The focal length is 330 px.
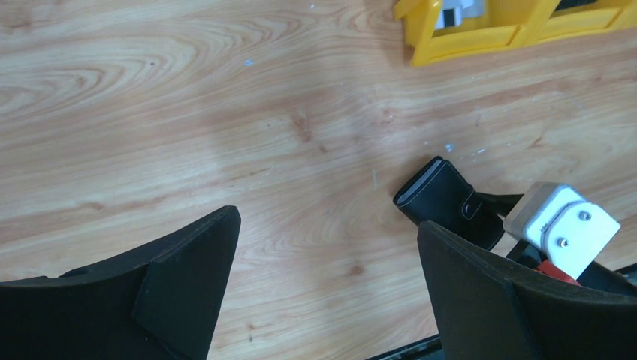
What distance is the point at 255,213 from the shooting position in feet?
1.09

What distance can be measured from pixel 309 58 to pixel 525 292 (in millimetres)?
296

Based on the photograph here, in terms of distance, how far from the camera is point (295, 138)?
1.082 feet

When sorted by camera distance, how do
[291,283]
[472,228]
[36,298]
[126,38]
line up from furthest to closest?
1. [291,283]
2. [472,228]
3. [126,38]
4. [36,298]

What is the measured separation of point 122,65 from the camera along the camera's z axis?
0.29m

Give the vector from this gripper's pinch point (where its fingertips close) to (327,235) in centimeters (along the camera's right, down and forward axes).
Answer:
(0.4, 3.8, 20.3)

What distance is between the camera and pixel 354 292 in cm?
37.0

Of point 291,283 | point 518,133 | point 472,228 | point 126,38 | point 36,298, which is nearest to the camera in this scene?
point 36,298

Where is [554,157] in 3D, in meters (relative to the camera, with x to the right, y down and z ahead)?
(0.283, -0.031, 0.393)

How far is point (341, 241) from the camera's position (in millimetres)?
357

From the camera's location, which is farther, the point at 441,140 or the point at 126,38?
the point at 441,140

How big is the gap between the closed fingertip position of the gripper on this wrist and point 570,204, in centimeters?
15.5

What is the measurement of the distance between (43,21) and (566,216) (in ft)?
1.39

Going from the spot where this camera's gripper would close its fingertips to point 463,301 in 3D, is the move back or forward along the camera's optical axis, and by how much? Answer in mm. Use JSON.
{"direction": "back", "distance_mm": 49}

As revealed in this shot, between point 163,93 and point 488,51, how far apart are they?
0.32 meters

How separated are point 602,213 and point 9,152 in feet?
1.49

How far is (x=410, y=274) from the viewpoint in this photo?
38.0 centimetres

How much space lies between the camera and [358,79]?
1.091 ft

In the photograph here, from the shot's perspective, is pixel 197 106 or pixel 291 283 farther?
pixel 291 283

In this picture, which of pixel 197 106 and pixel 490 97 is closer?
pixel 197 106

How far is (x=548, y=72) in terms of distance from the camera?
374mm

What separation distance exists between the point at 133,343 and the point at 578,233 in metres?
0.23

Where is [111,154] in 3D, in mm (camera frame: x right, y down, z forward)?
(-198, -27, 300)

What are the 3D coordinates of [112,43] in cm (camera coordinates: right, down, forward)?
(-18.9, -12.5, 28.5)

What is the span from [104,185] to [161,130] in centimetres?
7.4

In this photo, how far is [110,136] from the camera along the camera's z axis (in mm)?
297

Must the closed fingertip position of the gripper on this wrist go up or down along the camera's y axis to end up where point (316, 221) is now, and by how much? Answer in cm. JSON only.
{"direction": "down", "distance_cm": 2.2}
